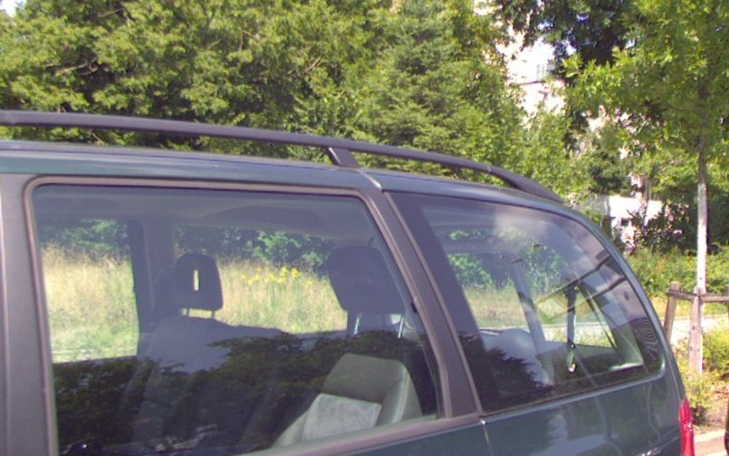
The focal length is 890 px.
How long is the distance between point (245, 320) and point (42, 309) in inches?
43.4

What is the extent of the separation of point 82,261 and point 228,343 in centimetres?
174

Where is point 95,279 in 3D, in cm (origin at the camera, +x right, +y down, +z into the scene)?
(-51, 10, 172)

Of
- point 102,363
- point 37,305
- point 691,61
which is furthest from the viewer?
point 691,61

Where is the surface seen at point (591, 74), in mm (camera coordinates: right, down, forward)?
(2195, -1424, 8574)

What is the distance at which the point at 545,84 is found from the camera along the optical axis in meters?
9.15

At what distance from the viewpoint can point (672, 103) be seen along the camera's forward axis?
870 centimetres

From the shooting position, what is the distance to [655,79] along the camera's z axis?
28.2ft

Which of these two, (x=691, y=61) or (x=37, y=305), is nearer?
(x=37, y=305)

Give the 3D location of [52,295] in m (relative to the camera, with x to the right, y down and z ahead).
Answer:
(-0.54, 0.11, 1.57)

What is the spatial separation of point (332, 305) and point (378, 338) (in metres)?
1.63

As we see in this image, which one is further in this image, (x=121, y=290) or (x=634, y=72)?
(x=634, y=72)

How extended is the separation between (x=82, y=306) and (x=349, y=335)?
2.01 m

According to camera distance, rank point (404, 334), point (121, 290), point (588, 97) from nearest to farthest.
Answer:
point (121, 290), point (404, 334), point (588, 97)

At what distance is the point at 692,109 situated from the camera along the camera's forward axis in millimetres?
8782

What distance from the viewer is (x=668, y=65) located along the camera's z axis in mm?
8436

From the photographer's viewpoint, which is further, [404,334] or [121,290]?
[404,334]

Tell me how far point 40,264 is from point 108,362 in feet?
5.23

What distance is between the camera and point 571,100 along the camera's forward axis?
357 inches

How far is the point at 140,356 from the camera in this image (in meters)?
3.13

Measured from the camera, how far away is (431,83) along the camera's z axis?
67.8 feet

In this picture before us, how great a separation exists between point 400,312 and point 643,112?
5870 millimetres

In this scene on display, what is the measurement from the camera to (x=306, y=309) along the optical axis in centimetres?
221
